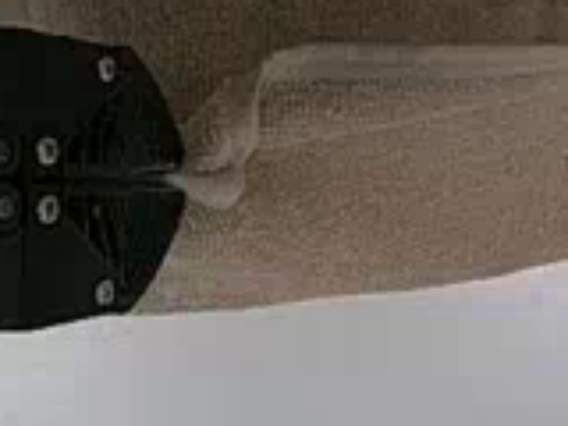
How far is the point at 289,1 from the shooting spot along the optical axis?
0.271 metres

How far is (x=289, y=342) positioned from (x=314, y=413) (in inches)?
1.97

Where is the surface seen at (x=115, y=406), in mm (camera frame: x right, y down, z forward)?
(-68, 81, 349)

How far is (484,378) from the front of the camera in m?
0.399

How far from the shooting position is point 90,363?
33.3 cm

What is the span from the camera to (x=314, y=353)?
0.359m

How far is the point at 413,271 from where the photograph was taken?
1.041 feet

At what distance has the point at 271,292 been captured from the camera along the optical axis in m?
0.301

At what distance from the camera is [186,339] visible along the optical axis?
337 millimetres

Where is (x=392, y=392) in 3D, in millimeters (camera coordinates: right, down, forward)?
(55, 90, 387)

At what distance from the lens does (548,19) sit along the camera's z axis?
0.292 metres

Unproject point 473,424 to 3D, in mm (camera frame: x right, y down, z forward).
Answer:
(104, 116, 417)

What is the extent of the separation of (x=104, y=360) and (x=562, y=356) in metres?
0.234

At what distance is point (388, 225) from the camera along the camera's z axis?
0.297m
